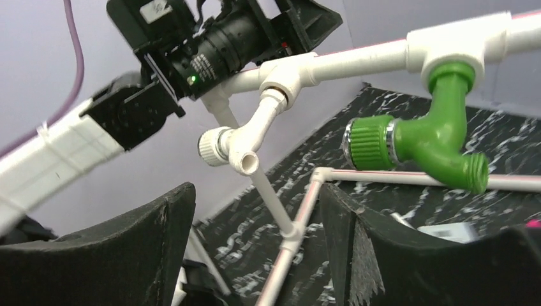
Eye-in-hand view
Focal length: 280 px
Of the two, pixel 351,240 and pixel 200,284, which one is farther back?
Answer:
pixel 200,284
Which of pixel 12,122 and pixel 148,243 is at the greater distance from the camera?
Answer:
pixel 12,122
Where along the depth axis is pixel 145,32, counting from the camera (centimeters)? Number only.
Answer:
26.0
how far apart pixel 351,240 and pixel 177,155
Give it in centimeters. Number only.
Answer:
67.2
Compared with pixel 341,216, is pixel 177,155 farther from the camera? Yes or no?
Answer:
yes
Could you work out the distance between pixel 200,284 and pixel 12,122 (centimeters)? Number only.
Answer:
47.4
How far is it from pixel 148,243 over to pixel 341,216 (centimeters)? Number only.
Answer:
7.0
